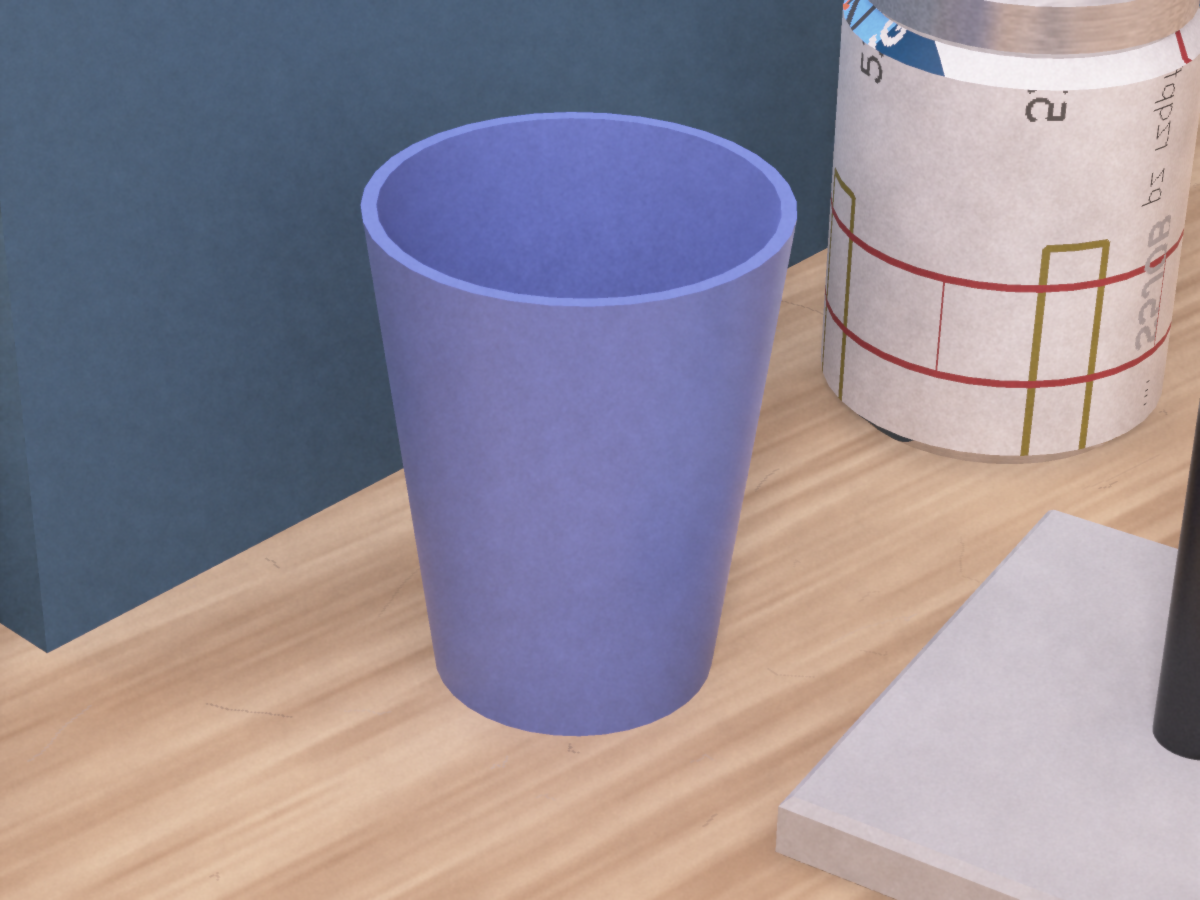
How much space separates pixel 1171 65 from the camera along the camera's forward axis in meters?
0.630

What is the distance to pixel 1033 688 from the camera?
574 mm

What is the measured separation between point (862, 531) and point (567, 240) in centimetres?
10.6

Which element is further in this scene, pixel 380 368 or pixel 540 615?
pixel 380 368

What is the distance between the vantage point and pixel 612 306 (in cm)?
51.7

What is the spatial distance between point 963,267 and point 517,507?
0.486ft

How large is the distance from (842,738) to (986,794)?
0.032 meters

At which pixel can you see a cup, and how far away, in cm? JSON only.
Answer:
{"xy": [576, 401], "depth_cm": 53.0}

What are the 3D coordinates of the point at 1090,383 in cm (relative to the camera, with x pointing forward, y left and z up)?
(66.2, -11.4, 1.5)

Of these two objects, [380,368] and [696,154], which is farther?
[380,368]

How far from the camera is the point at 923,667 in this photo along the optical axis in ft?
1.900

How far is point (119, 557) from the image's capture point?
61.0 centimetres

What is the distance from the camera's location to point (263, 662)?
1.978 feet

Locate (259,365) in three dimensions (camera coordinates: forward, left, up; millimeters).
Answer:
(621, 74, 18)

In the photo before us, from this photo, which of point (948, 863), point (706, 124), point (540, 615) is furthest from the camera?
point (706, 124)

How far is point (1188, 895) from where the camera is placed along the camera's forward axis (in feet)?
1.704

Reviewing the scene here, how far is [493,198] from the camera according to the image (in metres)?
0.588

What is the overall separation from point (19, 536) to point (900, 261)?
208 millimetres
